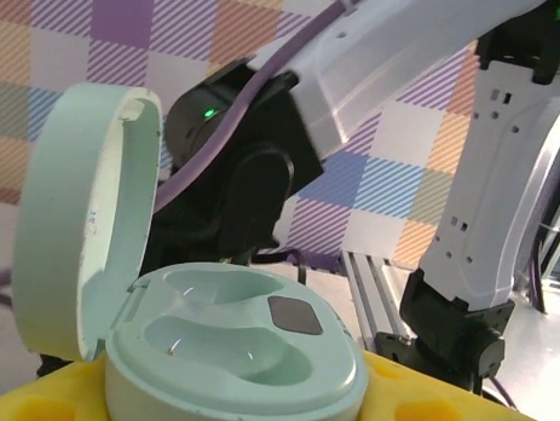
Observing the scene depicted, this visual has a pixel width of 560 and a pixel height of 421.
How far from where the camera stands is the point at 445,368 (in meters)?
0.458

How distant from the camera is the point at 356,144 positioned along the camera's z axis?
2.386 ft

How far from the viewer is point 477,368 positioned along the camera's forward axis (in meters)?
0.434

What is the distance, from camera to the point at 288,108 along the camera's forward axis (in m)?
0.233

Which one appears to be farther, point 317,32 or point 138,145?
point 317,32

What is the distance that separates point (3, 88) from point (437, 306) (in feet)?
2.198

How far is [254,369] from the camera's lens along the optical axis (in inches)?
2.73

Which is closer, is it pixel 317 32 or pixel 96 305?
pixel 96 305

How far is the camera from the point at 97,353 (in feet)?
0.242

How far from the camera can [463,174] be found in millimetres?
398

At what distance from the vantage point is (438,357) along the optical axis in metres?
0.459

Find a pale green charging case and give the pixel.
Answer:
(232, 376)

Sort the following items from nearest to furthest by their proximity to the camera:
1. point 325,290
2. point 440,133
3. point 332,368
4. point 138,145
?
point 332,368 → point 138,145 → point 325,290 → point 440,133

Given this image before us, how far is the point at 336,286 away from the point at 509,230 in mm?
323

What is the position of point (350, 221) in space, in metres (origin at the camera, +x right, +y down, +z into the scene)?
(0.111, 0.018, 0.777)

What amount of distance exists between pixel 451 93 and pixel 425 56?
1.545ft

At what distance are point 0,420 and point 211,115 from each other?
0.194 meters

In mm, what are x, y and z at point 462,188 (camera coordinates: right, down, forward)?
(148, -18, 401)
